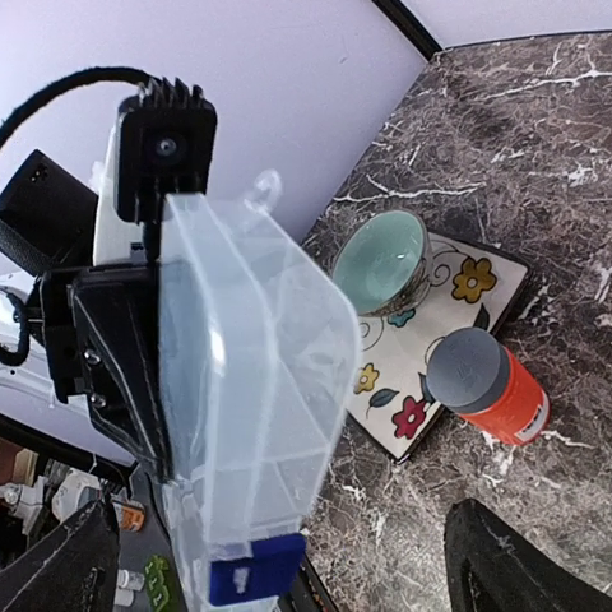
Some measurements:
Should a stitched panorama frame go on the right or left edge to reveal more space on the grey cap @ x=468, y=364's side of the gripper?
right
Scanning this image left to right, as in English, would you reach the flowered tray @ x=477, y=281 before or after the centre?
after
